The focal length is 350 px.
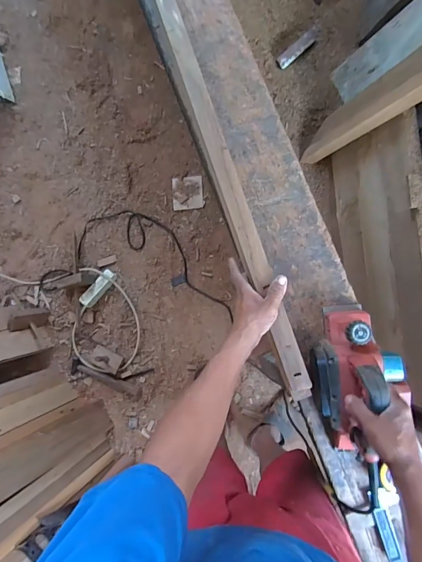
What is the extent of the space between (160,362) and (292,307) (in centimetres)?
76.1

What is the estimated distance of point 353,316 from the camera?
660 millimetres

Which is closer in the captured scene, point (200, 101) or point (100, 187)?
point (200, 101)

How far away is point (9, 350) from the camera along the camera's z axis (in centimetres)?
120.5

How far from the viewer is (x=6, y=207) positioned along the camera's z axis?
4.644ft

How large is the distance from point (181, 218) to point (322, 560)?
44.13 inches

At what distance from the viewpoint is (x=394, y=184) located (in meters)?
0.858

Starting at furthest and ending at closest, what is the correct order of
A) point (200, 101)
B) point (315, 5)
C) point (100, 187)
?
1. point (100, 187)
2. point (315, 5)
3. point (200, 101)

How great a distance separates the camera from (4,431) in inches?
40.78

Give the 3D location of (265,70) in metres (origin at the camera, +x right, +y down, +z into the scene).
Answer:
(0.181, -0.698, 1.145)

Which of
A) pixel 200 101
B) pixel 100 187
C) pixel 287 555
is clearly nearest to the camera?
pixel 287 555

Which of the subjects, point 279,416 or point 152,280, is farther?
point 152,280

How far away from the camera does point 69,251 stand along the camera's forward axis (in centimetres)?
137.0

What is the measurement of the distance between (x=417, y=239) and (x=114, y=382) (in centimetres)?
110.6

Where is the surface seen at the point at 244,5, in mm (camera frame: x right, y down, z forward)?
(109, -912, 1143)

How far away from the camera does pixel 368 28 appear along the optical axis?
3.219 feet

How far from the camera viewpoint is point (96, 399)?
1.308 m

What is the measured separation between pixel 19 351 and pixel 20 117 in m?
0.973

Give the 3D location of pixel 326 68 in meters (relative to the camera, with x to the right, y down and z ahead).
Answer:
(0.354, -0.654, 1.062)

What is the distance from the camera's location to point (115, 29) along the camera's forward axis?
1457mm

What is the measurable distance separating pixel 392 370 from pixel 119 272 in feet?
3.375

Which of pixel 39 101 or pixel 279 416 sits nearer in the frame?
pixel 279 416

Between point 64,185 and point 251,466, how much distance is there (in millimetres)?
1298
